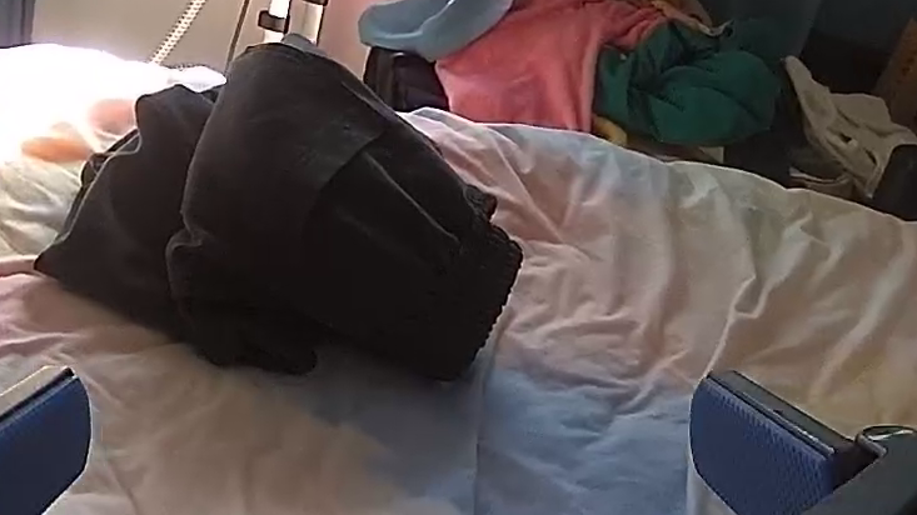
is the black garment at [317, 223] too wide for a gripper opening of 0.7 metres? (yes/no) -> no
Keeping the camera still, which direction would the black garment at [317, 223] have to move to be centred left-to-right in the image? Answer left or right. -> right
